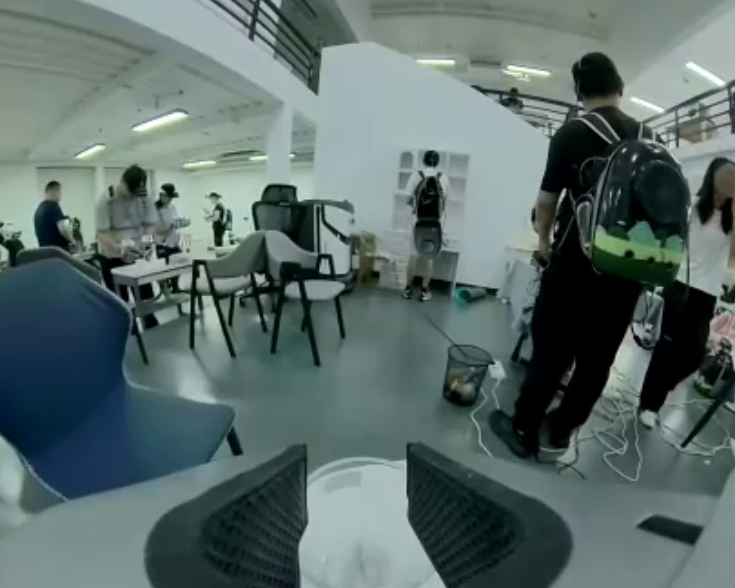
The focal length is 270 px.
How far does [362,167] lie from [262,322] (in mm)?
3138

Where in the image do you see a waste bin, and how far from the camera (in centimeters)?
(465, 372), 149.6 centimeters

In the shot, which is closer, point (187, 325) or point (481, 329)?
point (187, 325)

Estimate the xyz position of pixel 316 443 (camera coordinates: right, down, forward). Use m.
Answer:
(-0.241, 0.710, 1.176)

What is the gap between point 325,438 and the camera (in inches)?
47.93

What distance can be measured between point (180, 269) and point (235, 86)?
2.432 meters

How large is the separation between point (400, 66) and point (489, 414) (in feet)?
16.442

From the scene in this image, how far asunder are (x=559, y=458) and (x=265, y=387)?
1702mm

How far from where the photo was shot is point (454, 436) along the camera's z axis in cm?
127.9

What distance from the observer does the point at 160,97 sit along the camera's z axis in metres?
3.018

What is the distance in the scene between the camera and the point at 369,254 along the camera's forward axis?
3.924 m

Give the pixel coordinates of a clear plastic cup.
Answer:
(362, 552)

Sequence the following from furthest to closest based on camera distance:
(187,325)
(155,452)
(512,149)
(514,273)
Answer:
(512,149)
(187,325)
(514,273)
(155,452)

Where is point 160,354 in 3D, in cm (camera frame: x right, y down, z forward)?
(-158.2, 44.6, 175.8)

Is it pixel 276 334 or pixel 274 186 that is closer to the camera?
pixel 276 334

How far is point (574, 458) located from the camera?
1.083m

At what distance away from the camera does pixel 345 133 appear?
4.218 metres

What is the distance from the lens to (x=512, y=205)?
12.715ft

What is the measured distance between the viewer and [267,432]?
3.958ft
